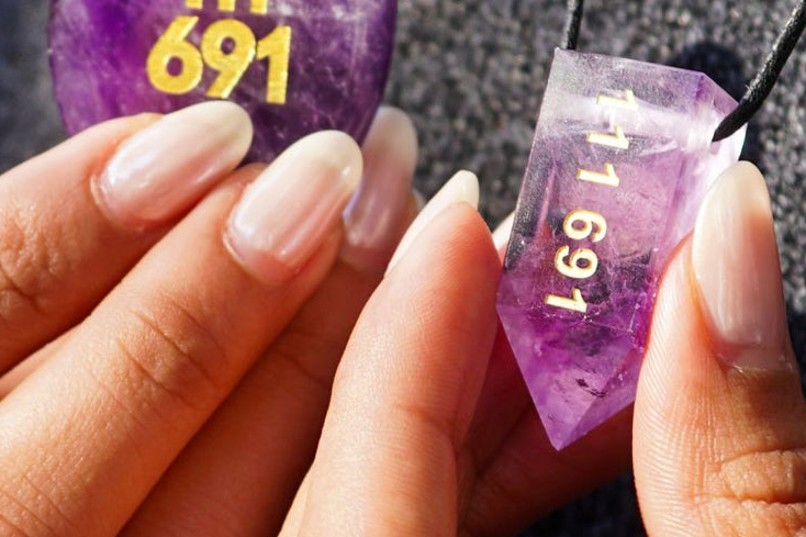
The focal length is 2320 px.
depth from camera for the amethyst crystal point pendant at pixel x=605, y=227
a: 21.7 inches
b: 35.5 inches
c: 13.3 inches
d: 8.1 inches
d

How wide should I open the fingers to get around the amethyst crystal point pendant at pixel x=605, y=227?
0.6 inches

